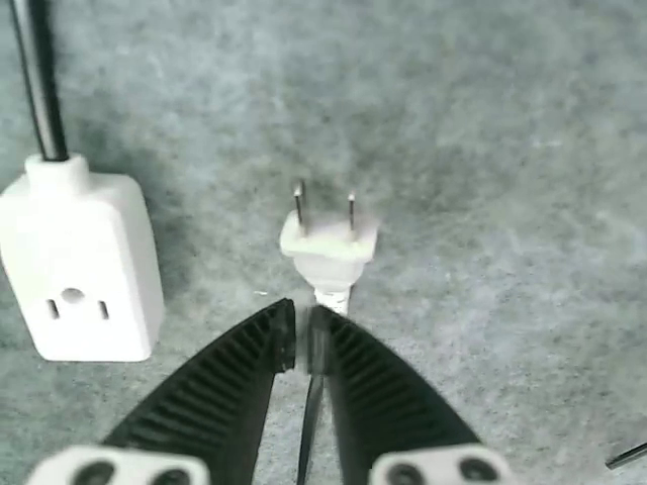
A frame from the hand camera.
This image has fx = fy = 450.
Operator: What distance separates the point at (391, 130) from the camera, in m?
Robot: Depth: 0.108 m.
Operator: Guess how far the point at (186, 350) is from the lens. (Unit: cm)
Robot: 15.4 cm from the camera.
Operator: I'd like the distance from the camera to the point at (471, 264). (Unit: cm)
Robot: Roughly 13.5 cm from the viewpoint.
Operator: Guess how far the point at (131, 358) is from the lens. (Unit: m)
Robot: Depth: 0.127 m.
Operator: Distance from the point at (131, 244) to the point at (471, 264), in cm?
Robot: Estimated: 9.3 cm.
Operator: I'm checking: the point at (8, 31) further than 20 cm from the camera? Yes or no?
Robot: No.
